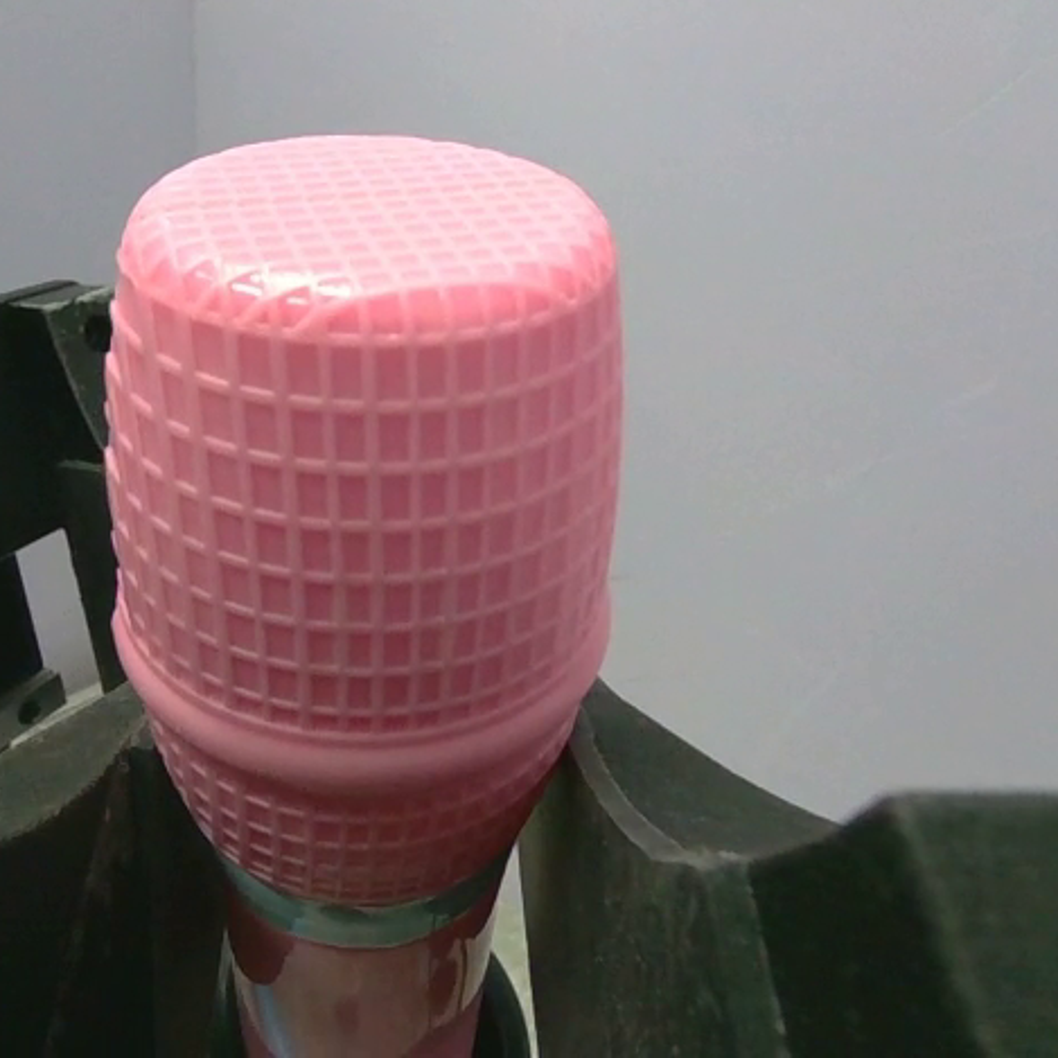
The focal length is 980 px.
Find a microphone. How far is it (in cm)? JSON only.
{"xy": [368, 353], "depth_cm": 6.0}
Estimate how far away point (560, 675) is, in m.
0.081
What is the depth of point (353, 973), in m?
0.096
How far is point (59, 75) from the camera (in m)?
0.483
